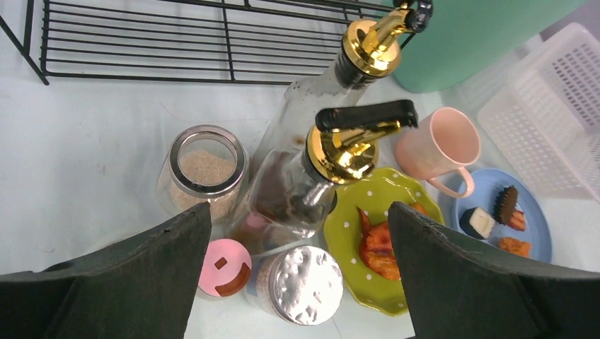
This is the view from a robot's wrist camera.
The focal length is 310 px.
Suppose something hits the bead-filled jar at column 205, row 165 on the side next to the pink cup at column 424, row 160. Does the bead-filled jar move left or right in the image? left
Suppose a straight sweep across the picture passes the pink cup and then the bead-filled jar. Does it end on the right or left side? left
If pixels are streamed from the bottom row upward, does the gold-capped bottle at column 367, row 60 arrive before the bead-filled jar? no
